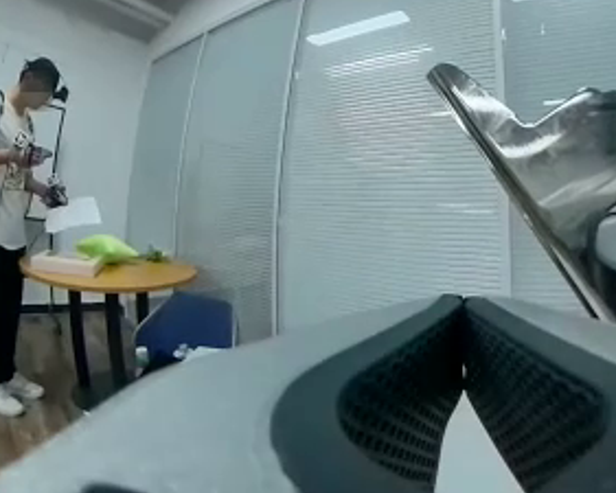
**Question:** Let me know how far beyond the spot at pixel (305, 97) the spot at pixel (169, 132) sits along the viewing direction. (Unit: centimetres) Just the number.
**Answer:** 101.5

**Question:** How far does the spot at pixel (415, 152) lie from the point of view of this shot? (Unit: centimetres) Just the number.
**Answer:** 117.6

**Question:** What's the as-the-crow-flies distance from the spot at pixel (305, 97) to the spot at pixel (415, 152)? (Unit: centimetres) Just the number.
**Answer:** 68.4

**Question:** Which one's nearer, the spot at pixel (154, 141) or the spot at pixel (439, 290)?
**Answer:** spot at pixel (439, 290)

